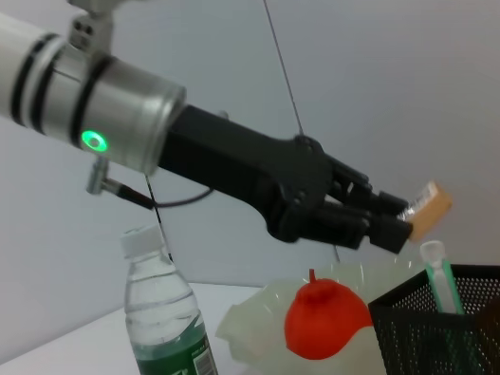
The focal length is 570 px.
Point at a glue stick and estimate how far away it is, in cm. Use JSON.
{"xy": [441, 278], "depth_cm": 37.5}
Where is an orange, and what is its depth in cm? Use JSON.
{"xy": [320, 321], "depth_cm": 52.7}
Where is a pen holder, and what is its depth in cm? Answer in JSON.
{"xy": [460, 328], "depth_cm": 30.3}
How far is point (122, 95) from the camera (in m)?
0.339
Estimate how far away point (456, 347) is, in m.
0.308
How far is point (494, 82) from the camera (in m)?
0.509
